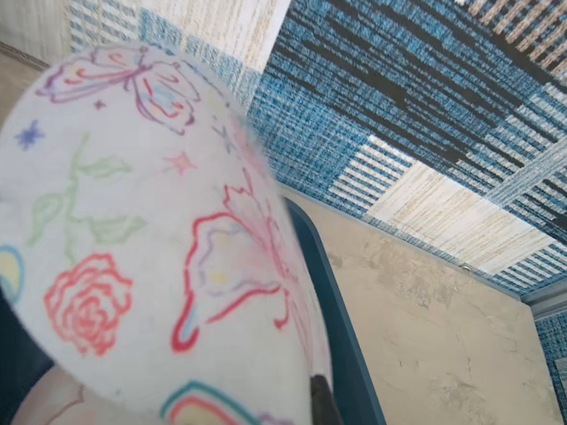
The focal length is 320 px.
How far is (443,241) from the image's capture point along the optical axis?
0.494m

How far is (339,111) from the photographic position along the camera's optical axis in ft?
1.222

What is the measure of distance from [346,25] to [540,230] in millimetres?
389

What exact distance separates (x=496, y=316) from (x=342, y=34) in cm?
43.8

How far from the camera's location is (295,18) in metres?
0.311

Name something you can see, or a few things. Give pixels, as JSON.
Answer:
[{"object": "rose-and-butterfly coaster", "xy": [126, 239]}]

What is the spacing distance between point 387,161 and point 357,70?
0.397ft

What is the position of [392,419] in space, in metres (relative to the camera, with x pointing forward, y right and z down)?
(0.321, 0.112, 0.197)

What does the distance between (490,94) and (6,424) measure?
47.6 cm

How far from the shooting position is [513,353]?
1.452 feet

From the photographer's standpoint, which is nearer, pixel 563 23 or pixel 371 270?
pixel 563 23

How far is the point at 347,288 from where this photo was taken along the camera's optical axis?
0.384 meters

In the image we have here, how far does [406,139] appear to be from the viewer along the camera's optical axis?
38.4 cm

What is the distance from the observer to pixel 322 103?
369mm

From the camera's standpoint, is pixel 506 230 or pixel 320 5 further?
pixel 506 230

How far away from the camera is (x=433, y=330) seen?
0.405m

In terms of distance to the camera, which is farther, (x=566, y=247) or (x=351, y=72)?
(x=566, y=247)

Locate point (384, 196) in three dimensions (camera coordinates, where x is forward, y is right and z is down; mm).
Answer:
(452, 145, -21)
